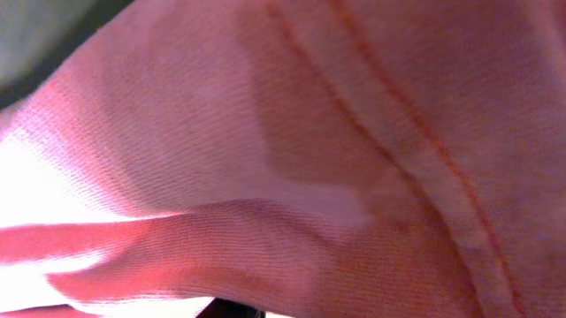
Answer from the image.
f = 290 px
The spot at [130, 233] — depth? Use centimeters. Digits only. 9.8
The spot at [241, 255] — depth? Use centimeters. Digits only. 8.5
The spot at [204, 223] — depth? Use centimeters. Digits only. 9.0
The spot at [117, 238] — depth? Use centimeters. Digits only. 9.9
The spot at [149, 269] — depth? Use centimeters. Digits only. 9.5
